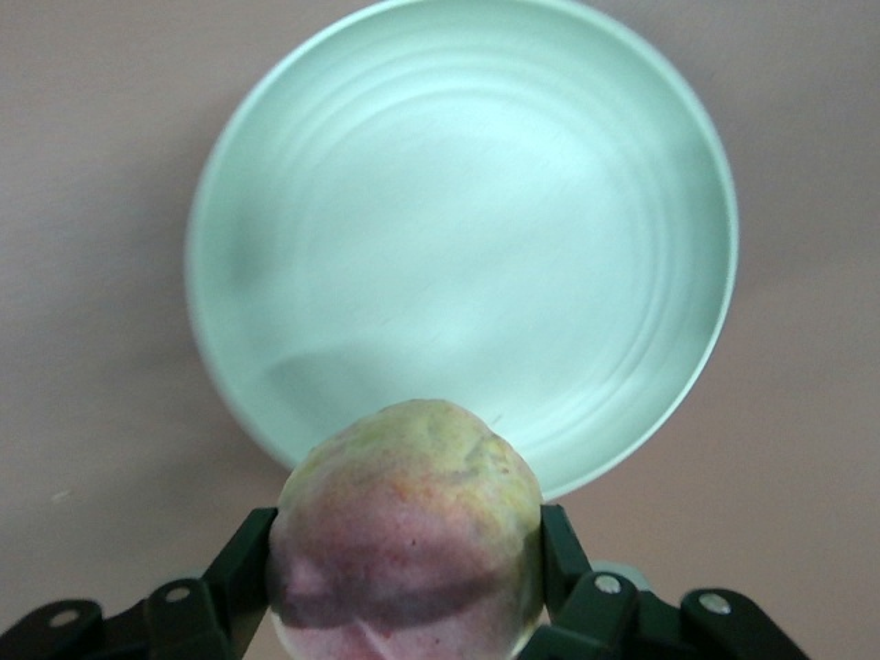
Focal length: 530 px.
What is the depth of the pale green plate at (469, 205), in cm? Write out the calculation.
Real size ≈ 22.1 cm
Edges: (194, 204), (734, 270)
Size in the image = √((734 − 194)² + (270 − 204)²) = 544 px
Depth = focal length × real size / size in the image = 530 × 22.1 / 544 = 21.5 cm
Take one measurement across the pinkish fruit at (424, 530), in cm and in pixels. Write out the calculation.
Real size ≈ 6.8 cm
Edges: (271, 530), (538, 530)
Size in the image = 538 − 271 = 267 px
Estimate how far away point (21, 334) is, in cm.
23.6
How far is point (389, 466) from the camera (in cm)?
12.9
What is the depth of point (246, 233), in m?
0.216
